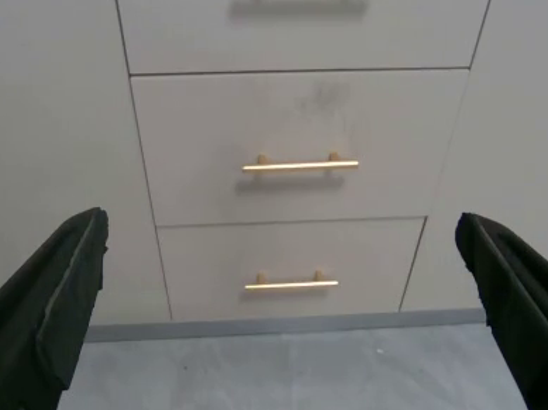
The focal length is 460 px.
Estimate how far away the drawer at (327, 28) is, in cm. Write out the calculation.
True size ≈ 43.7 cm
Endpoints: (124, 28), (479, 28)
Size in pixels = 479 - 124 = 355 px
Depth = focal length · true size / size in pixels = 460 · 43.7 / 355 = 56.6 cm
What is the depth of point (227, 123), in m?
0.623
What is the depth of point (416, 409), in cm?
78.1
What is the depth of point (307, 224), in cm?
75.8
